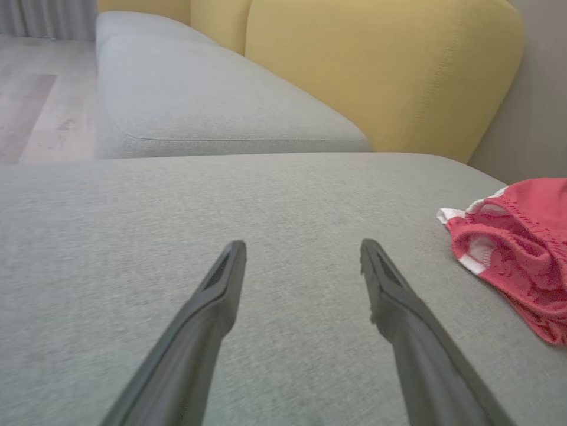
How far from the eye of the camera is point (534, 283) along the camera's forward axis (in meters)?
0.20

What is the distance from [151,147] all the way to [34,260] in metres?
0.33

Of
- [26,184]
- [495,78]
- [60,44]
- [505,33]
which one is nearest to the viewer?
[26,184]

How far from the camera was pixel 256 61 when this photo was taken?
4.334 ft

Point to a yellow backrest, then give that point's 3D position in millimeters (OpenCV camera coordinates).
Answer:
(384,65), at (240, -351, 682)

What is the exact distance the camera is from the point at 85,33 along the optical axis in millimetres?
2773

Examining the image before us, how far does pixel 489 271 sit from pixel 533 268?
0.03 meters

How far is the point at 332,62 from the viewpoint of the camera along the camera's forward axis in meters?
0.85

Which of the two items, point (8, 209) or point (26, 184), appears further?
point (26, 184)

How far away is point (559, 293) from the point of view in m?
0.19

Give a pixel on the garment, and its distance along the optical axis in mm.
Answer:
(556, 260), 192 mm

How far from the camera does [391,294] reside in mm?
75

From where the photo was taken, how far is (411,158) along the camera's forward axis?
493 mm

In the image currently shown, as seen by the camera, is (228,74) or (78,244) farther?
(228,74)

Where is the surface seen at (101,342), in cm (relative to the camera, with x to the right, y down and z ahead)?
(-8.7, 6.1, 13.7)

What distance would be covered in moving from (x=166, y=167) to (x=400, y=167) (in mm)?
322

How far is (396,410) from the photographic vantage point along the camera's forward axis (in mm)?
133

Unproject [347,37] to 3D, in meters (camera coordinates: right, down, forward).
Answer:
(0.175, -0.477, 0.784)

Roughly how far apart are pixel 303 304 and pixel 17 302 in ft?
0.49
